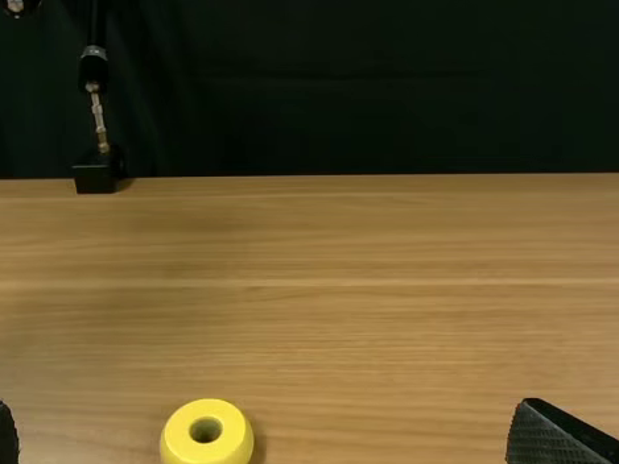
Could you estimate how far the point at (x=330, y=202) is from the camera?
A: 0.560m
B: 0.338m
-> A
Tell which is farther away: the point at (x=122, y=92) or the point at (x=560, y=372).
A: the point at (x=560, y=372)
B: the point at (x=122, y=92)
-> B
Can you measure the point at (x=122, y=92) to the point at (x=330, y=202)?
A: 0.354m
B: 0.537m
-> A
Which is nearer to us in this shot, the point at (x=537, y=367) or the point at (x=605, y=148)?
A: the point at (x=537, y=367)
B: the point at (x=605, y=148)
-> A
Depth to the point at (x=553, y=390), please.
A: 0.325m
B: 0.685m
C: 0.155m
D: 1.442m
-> A
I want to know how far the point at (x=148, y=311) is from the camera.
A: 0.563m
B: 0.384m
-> B
